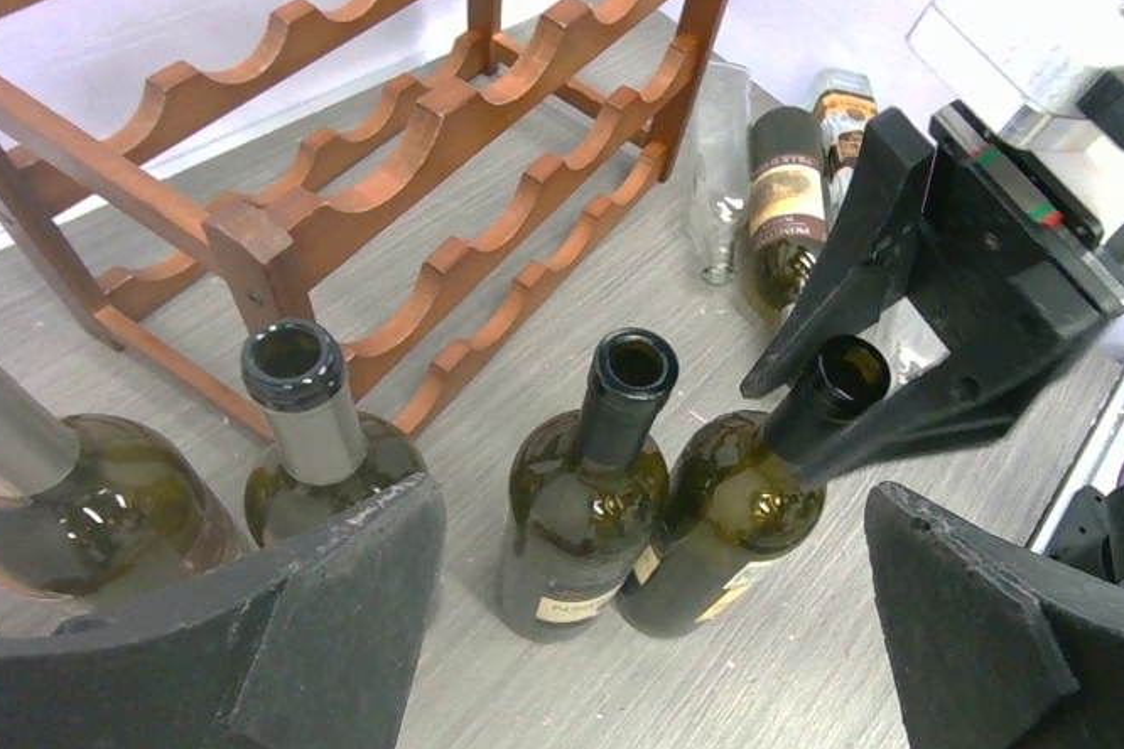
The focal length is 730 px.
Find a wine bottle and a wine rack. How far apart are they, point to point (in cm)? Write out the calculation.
Wine bottle: pixel (95, 522), depth ~ 26.4 cm
Wine rack: pixel (269, 238), depth ~ 26.4 cm
Difference in the image plane ~ 12.2 cm
Depth difference = 26.4 - 26.4 = 0.0 cm
Total distance = sqrt(difference in the image plane**2 + depth difference**2) = sqrt(12.2**2 + 0.0**2) = 12.2 cm
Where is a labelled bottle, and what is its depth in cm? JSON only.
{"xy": [787, 167], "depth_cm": 65.0}
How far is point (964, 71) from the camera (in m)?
0.166
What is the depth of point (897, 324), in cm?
61.4
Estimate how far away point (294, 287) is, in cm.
28.5
